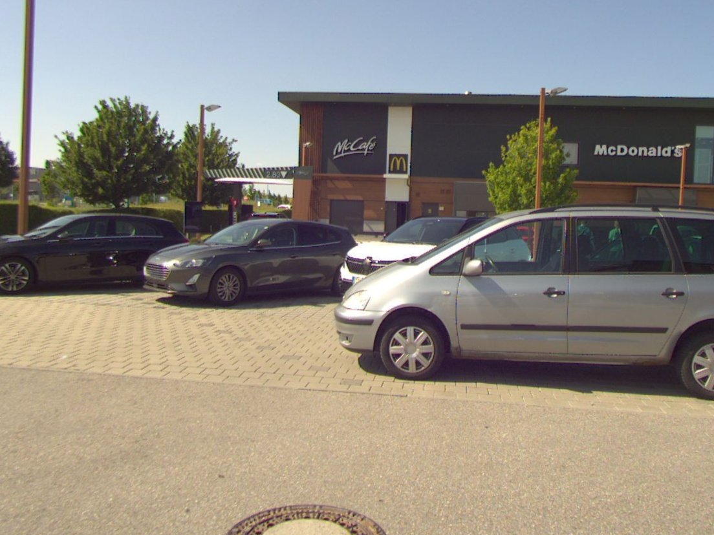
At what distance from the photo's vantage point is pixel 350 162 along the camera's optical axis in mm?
44078

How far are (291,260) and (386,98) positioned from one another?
3195 cm

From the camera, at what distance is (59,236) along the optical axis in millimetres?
11624

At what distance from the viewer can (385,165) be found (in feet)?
144

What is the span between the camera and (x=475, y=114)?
42.6 meters

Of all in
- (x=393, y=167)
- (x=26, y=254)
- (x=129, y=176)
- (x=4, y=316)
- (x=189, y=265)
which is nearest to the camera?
(x=4, y=316)

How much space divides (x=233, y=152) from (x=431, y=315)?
117 feet

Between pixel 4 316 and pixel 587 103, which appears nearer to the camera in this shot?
pixel 4 316

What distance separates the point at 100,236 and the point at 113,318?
3.54m

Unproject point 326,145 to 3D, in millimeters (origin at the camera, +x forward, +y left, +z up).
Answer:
(44208, 2062, 8161)

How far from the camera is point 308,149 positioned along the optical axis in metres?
44.4

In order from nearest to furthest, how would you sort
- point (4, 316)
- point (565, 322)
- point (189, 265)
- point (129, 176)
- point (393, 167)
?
point (565, 322) < point (4, 316) < point (189, 265) < point (129, 176) < point (393, 167)

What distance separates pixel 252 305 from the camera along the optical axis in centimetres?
1084

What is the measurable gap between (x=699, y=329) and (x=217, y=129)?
36.5 metres

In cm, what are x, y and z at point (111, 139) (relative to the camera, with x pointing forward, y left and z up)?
(2876, 1106, 556)

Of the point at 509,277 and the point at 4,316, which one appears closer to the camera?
the point at 509,277

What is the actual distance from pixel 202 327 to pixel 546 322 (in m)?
4.56

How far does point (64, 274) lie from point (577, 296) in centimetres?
931

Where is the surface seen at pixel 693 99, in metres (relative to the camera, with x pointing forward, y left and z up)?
(38.95, -20.83, 9.99)

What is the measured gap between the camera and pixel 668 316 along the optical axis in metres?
5.98

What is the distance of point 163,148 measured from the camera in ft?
96.3

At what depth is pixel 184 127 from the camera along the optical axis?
3865 centimetres

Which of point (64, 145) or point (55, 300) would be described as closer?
point (55, 300)
